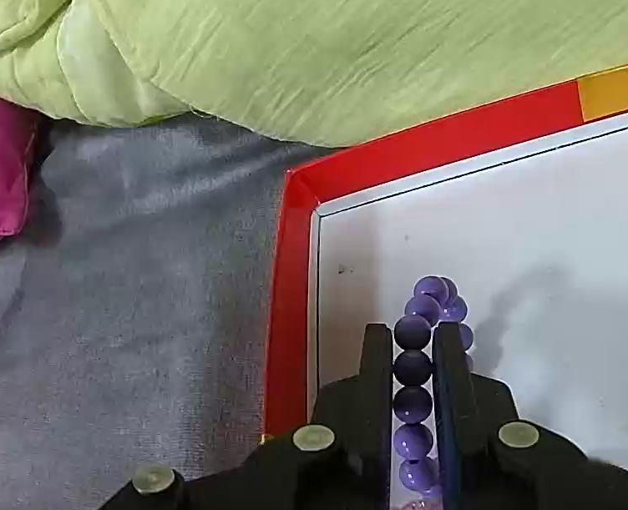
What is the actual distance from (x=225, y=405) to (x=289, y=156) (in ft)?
0.486

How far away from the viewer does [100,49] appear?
0.786ft

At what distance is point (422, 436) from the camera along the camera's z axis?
0.120 m

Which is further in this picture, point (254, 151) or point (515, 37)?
point (254, 151)

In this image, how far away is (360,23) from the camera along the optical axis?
0.200m

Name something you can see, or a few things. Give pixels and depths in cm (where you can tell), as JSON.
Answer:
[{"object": "red box", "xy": [453, 133], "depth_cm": 19.6}, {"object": "purple bead bracelet", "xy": [415, 385]}]

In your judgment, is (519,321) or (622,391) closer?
(622,391)

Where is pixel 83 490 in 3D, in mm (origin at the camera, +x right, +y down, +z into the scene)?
(-108, 107, 199)

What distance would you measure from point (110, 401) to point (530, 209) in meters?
0.206

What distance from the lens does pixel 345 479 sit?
7.9cm

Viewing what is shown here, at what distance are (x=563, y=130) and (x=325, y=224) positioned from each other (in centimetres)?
11.1

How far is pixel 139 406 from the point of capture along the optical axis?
0.216 meters

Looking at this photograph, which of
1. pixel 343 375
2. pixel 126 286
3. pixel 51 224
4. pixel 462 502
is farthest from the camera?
pixel 51 224

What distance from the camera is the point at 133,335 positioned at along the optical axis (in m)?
0.250

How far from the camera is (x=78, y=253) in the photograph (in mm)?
335

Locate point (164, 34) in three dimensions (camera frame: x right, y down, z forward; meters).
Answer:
(-0.070, -0.095, 0.207)

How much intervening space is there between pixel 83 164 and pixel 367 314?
0.847 ft

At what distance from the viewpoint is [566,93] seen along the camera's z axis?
0.178 meters
